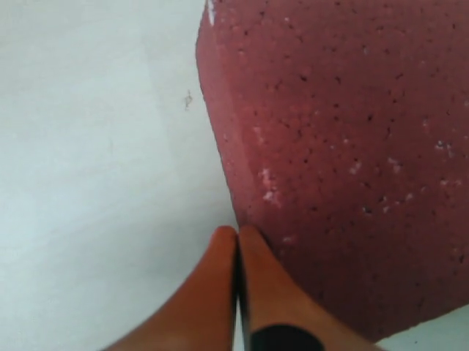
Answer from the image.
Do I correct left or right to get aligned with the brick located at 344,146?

right

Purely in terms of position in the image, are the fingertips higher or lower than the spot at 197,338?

higher

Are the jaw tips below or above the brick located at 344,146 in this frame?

below

